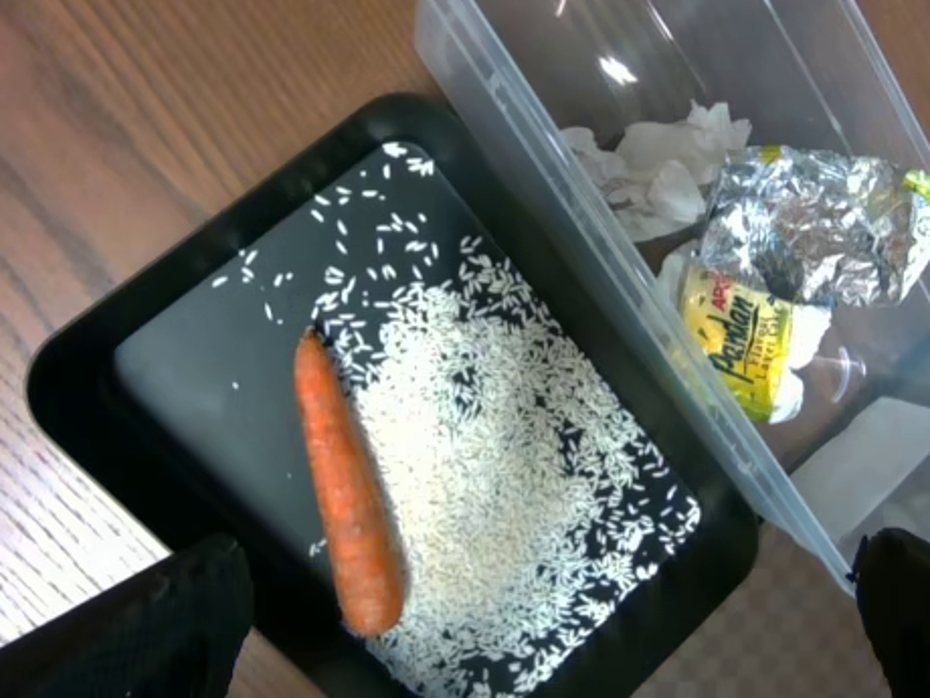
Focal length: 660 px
The carrot located at column 348, row 492 lies to the gripper's left.
The sideways correction needed to align the end effector with the black tray located at column 191, row 498 is 15.0 cm left.
To be level with the carrot located at column 348, row 492, the gripper must still advance 14.5 cm.
